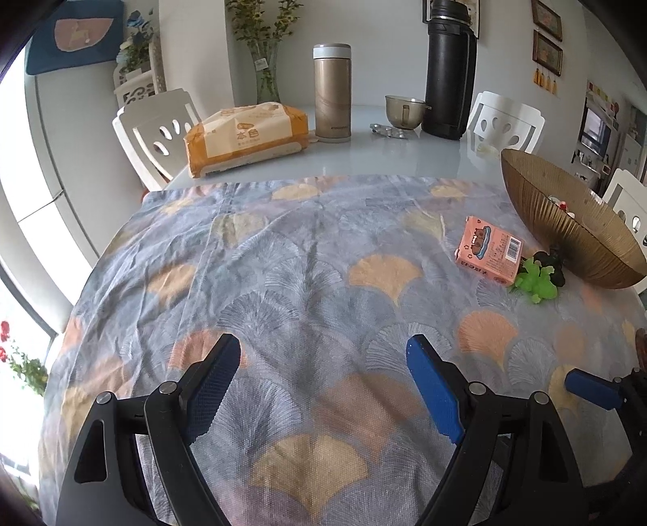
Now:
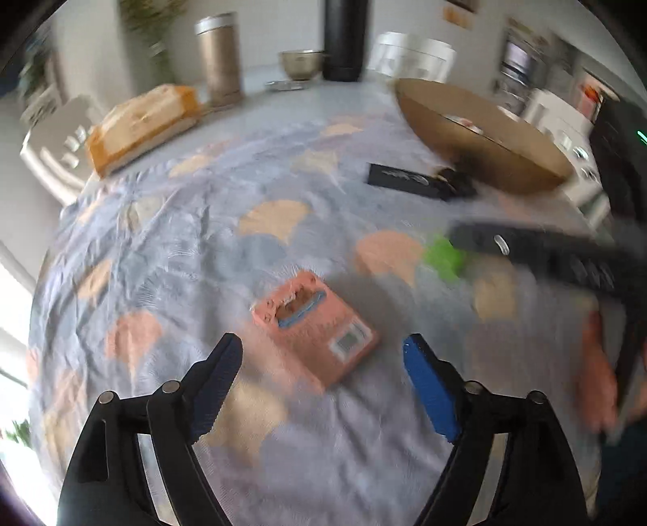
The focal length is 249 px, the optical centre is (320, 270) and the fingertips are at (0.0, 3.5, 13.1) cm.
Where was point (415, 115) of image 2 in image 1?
[524, 193]
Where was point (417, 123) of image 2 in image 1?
[523, 201]
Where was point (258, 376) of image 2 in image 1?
[346, 434]
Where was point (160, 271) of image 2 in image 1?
[254, 297]
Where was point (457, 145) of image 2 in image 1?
[555, 229]
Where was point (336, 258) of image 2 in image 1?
[441, 330]
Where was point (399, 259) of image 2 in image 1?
[496, 341]
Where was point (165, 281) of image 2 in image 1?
[259, 309]
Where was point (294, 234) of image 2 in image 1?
[403, 296]
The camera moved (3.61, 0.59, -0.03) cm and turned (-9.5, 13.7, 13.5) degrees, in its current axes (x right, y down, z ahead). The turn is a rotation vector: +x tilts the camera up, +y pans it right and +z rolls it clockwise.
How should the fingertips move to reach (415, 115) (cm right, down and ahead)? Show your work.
In image 1: (524, 193)
Lens distortion: too large to triangulate
Depth by eye: about 19.9 cm
Right of the camera: about 9.4 cm
Down from the camera: about -15.4 cm
From the fingertips = (right, down, depth) - fingertips = (9.4, -15.4, 19.9) - (0.0, 3.5, 13.1) = (9.4, -18.9, 6.8) cm
Would closing now pinch that exact spot? no
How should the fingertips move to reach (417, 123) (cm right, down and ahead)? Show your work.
In image 1: (523, 201)
Lens distortion: too large to triangulate
Depth by eye: about 21.0 cm
Right of the camera: about 9.9 cm
Down from the camera: about -15.1 cm
From the fingertips = (right, down, depth) - fingertips = (9.9, -15.1, 21.0) - (0.0, 3.5, 13.1) = (9.9, -18.6, 7.9) cm
Would closing now pinch that exact spot? no
